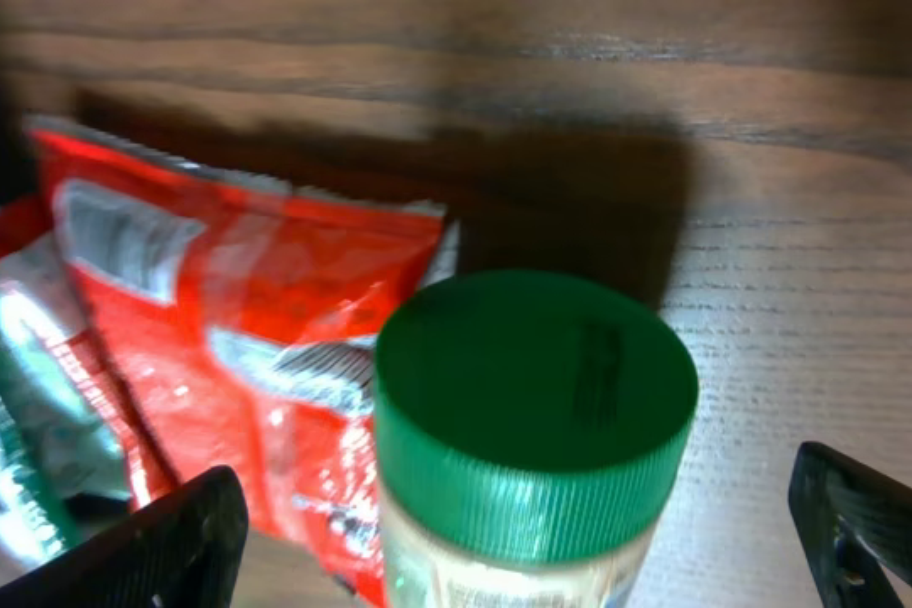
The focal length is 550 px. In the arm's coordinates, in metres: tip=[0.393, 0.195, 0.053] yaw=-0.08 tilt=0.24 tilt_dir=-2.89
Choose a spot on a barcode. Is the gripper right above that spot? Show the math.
Barcode: pixel (127, 238)
Spot straight below the gripper: (502, 503)
Offset right in the picture ~ -0.100 m
Offset up in the picture ~ 0.026 m
Picture right, in the arm's axes = (cos(yaw), sin(yaw)) = (cos(-0.08), sin(-0.08)) = (0.997, -0.080)
Picture up, in the arm's axes = (-sin(yaw), cos(yaw)) = (0.080, 0.997)
Move = offset right * picture right + offset up * picture up = -0.100 * (0.997, -0.080) + 0.026 * (0.080, 0.997) = (-0.098, 0.034) m
Goal = tip + move = (0.393, 0.195) + (-0.098, 0.034) = (0.295, 0.229) m
Length of the move = sqrt((-0.098)**2 + 0.034**2) = 0.104 m
Lined up (within 0.02 m)? 0.104 >= 0.02, so no
